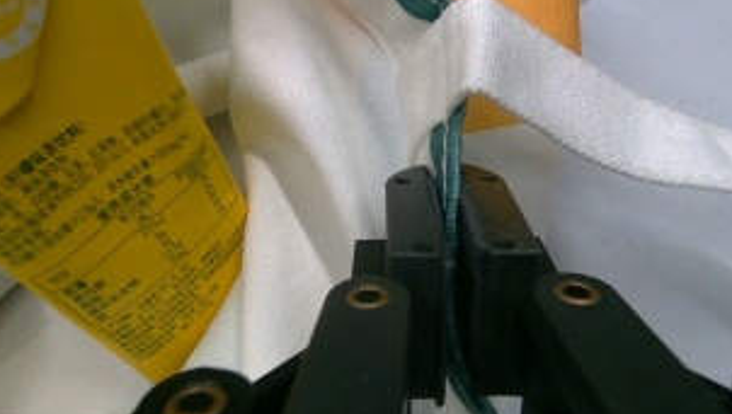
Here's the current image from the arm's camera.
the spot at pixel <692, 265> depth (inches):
5.3
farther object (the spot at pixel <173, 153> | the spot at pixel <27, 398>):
spot at pixel <27, 398>
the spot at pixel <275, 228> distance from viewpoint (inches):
4.0
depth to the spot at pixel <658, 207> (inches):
5.8
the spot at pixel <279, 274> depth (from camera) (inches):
3.8
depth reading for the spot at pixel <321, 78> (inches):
4.1
